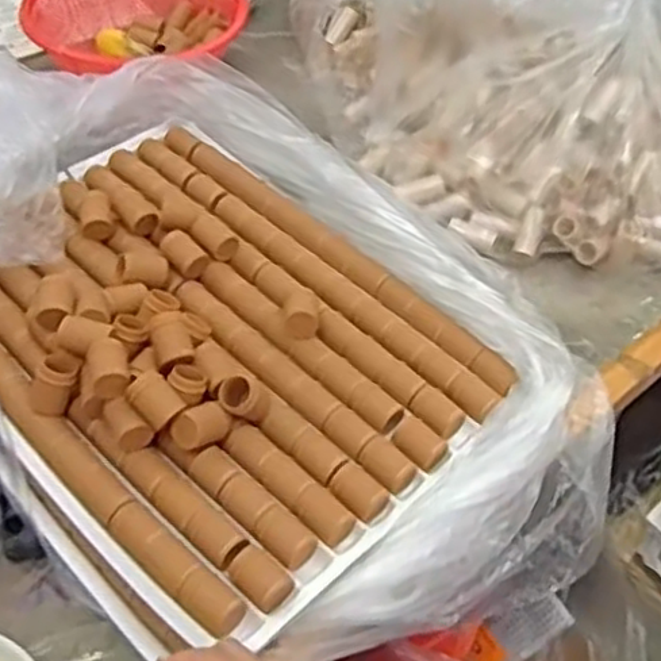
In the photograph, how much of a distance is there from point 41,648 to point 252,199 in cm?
39.5

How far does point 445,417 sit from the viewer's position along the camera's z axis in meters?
0.598

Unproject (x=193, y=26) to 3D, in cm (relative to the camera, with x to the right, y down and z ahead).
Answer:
(-15.6, -34.9, 95.5)

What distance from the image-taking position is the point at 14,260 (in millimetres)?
636

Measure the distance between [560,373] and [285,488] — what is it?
21.2cm

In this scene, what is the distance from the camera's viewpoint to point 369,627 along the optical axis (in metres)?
0.510

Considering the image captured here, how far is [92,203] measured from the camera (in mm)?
699

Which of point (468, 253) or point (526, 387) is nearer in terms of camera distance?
point (526, 387)

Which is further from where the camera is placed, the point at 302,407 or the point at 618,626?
the point at 618,626

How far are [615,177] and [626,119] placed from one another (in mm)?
57

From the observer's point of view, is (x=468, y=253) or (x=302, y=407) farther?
(x=468, y=253)

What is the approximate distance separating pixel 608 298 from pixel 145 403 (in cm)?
42.4

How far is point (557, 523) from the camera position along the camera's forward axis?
0.588m

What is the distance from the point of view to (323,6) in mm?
855

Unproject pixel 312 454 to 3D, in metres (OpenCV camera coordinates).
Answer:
(-0.011, 0.083, 0.567)

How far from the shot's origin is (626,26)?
2.520ft

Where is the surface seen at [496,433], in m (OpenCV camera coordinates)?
(0.115, 0.070, 0.580)

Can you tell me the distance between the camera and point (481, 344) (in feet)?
2.109

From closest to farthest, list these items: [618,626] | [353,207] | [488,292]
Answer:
[488,292]
[353,207]
[618,626]

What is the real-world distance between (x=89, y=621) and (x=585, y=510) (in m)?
0.338

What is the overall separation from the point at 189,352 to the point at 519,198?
35.3 centimetres

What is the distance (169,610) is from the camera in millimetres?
509

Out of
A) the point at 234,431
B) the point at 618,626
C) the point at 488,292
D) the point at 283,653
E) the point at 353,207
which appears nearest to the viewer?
the point at 283,653
